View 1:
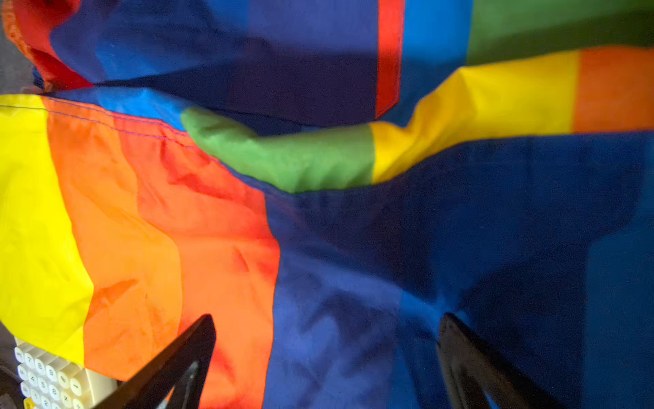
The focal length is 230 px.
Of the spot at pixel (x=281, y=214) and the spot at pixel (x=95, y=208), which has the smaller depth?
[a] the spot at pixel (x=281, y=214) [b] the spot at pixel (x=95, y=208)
a
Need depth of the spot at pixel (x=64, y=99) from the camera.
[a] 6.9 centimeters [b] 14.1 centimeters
b
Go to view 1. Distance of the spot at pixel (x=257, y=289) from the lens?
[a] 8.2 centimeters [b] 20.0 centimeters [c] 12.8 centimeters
c
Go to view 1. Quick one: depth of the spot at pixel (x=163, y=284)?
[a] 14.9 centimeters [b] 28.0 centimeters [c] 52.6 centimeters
a
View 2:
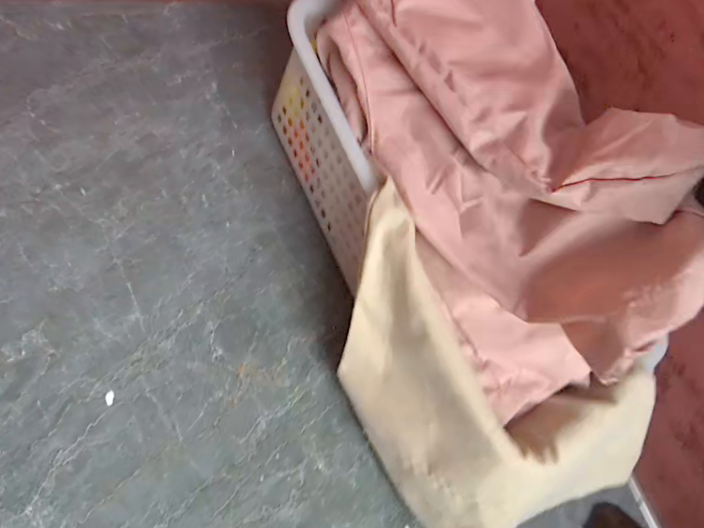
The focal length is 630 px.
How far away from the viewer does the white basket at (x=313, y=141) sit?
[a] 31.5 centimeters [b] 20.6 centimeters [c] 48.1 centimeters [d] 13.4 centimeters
c
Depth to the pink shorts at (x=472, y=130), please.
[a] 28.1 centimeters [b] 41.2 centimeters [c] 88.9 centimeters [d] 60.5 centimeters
b
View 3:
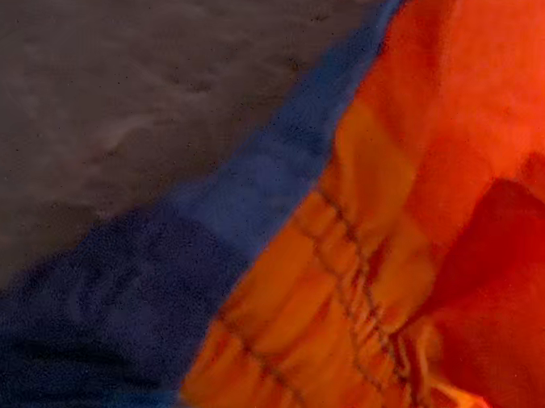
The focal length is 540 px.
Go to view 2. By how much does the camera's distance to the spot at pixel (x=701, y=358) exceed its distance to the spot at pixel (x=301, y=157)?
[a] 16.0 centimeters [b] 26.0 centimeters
a
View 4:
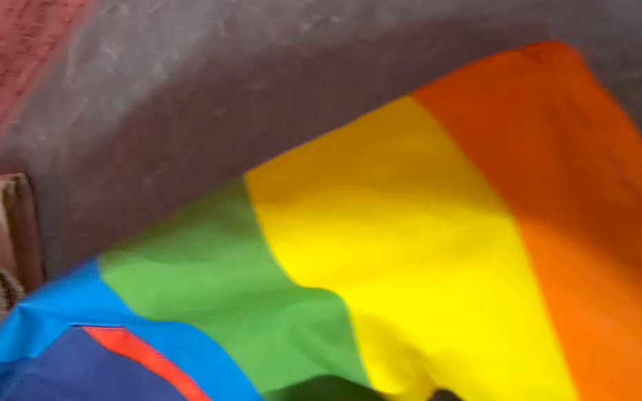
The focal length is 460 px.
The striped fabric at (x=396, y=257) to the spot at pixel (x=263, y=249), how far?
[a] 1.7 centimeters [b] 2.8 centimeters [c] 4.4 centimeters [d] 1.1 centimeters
c
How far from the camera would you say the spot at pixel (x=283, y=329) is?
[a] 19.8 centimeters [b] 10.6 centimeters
a
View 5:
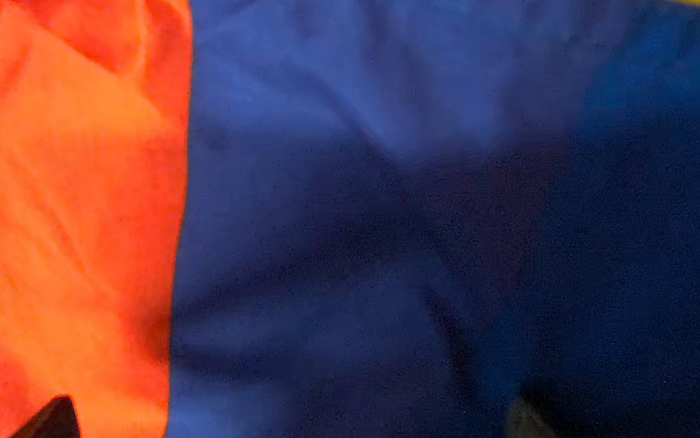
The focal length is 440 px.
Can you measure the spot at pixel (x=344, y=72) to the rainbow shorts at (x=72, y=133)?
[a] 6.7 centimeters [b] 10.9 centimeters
a
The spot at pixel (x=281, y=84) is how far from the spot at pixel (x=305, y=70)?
0.6 centimeters.
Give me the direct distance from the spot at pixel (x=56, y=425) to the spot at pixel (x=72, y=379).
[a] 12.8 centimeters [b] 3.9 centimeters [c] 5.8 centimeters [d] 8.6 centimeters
b
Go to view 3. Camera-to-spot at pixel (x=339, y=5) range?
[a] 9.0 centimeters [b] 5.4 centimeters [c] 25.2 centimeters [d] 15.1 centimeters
a
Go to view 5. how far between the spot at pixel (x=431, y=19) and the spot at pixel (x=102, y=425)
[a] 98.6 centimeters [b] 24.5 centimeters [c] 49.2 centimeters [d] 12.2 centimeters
d
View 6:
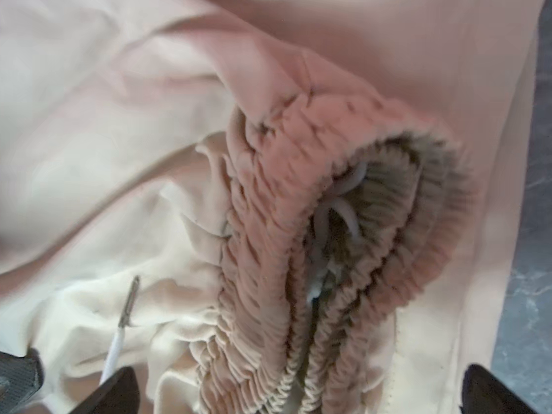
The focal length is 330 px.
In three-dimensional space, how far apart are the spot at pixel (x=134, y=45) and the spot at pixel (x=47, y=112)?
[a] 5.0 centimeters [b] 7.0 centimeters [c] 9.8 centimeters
a
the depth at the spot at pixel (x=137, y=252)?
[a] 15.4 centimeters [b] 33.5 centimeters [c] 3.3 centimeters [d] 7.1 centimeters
a
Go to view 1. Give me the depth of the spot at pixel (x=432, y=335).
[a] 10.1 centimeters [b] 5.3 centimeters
a
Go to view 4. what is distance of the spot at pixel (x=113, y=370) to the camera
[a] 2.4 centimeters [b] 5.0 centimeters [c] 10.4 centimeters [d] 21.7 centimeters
d
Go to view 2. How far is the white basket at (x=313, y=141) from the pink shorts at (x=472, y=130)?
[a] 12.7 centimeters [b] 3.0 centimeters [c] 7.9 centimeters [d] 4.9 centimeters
a
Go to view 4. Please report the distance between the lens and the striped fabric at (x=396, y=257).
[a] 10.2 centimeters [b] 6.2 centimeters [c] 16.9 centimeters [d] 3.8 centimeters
c
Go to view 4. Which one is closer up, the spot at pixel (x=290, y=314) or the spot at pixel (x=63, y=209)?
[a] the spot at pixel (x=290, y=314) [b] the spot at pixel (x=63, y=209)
a
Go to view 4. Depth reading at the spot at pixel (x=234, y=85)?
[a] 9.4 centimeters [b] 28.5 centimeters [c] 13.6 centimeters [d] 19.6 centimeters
b
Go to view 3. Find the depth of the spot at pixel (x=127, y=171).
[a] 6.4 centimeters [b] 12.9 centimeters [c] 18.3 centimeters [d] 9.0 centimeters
d
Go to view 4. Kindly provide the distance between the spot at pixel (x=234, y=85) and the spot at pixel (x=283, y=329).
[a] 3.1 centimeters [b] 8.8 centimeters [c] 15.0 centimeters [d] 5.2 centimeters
c
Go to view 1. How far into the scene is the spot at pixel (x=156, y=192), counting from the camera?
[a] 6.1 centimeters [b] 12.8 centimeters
b
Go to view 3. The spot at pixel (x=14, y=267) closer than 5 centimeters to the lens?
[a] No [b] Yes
a
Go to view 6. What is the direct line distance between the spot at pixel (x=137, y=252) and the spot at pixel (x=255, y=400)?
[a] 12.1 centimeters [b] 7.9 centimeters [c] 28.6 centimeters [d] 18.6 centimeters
b
